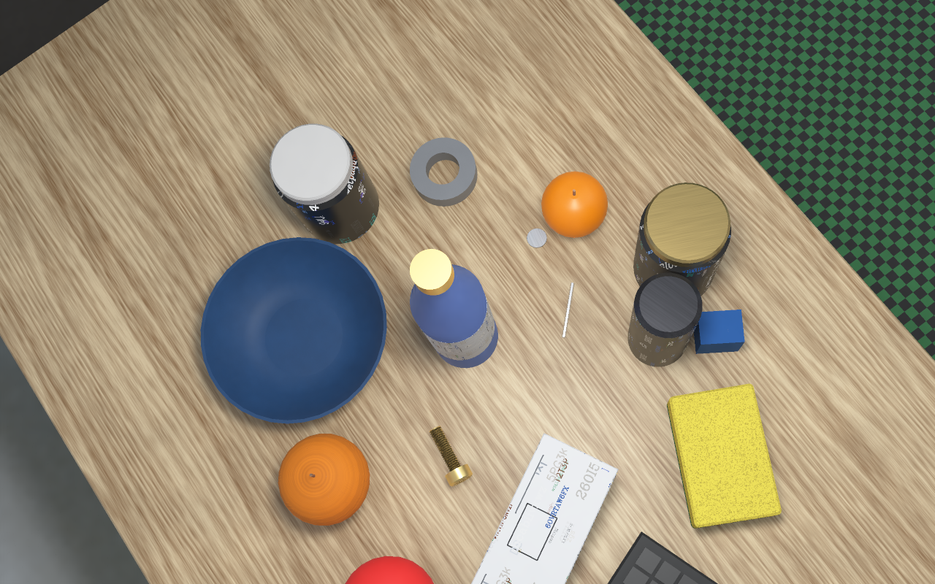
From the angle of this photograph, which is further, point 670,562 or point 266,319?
point 266,319

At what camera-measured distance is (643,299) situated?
0.829m

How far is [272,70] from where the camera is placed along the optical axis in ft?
3.490

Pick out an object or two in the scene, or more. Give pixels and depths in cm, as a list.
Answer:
- block (719, 332): 90.8 cm

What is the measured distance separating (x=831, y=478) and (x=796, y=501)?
1.42 inches

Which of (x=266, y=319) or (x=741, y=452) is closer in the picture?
(x=741, y=452)

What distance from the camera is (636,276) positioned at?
3.130 ft

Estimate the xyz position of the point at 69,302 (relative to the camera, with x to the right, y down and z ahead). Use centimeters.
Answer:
(-38.6, 1.0, 102.5)

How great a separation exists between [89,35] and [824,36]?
1.119m

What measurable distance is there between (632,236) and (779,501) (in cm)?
26.9

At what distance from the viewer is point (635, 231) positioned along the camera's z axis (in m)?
0.982

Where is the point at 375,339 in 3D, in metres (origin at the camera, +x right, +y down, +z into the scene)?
(-0.083, 0.043, 0.955)

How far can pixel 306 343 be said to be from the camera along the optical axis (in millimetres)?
985

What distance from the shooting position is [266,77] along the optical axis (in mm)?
1063

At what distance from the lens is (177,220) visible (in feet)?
3.394

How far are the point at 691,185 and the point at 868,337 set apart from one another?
235 millimetres

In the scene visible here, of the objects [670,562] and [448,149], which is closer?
[670,562]

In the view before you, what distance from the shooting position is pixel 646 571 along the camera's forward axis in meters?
0.893
